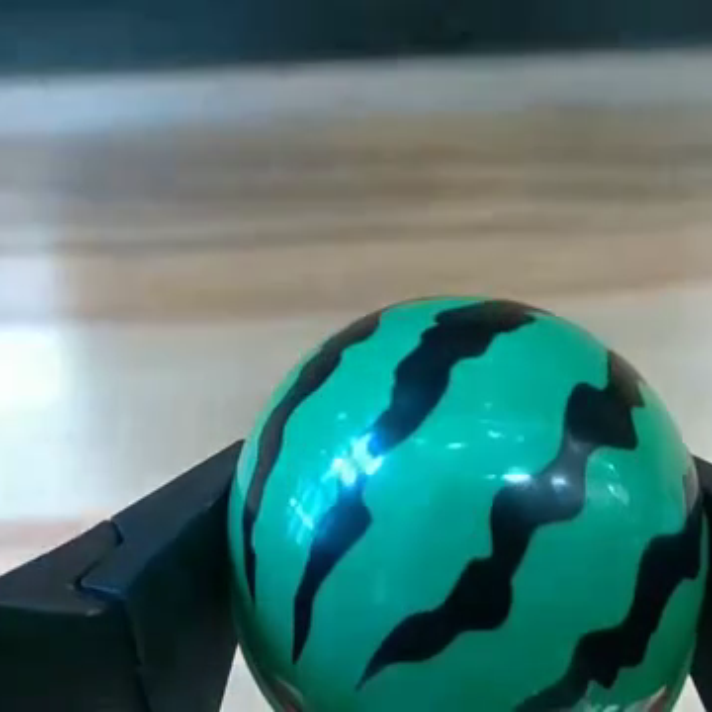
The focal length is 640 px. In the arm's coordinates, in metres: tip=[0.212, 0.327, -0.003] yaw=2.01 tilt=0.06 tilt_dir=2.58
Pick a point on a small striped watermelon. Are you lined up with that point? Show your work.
Small striped watermelon: at (469, 503)
Spot straight below the gripper: (461, 473)
Offset right in the image ≈ -0.006 m
Offset up in the image ≈ 0.020 m (as if seen from straight overhead; perspective puts the point's pixel below the landing spot)
Image right, in the arm's axes = (cos(yaw), sin(yaw)) = (cos(2.01), sin(2.01)) = (-0.425, 0.905)
Image up, in the arm's axes = (-sin(yaw), cos(yaw)) = (-0.905, -0.425)
Move = offset right × image right + offset up × image up = -0.006 × (-0.425, 0.905) + 0.020 × (-0.905, -0.425) = (-0.016, -0.014) m
Goal = tip + move = (0.212, 0.327) + (-0.016, -0.014) = (0.196, 0.313) m
Distance to move = √((-0.016)² + (-0.014)²) = 0.021 m
Lined up (within 0.02 m)? 0.021 ≥ 0.02, so no
